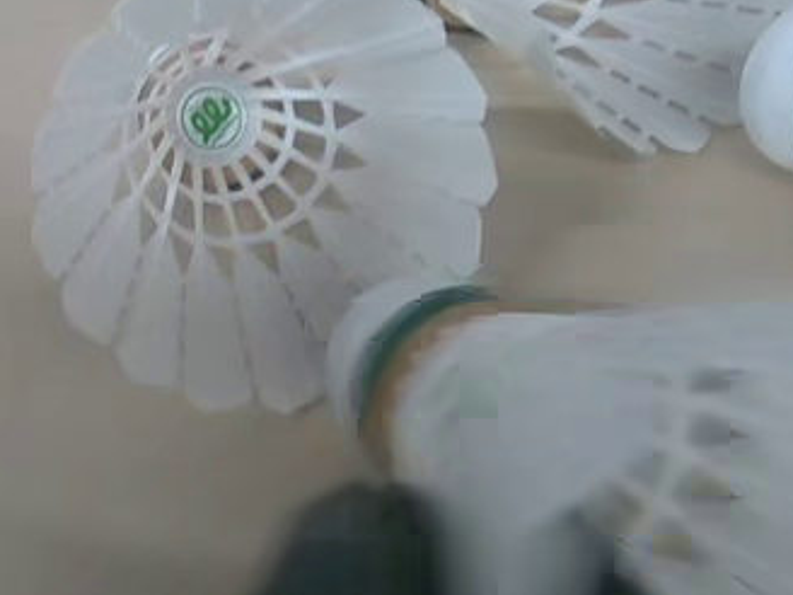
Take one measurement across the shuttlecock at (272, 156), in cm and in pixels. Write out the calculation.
Actual size: about 7.4 cm
Edges: (71, 321), (436, 22)
Size in pixels = sqrt((436 - 71)^2 + (321 - 22)^2) = 472 px
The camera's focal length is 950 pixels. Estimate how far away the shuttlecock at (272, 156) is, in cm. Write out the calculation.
Depth = focal length * actual size / size in pixels = 950 * 7.4 / 472 = 14.9 cm
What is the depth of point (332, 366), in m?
0.140
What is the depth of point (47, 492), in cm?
14.7
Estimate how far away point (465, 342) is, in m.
0.112
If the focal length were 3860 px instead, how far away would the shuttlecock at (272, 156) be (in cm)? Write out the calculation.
Depth = focal length * actual size / size in pixels = 3860 * 7.4 / 472 = 60.5 cm
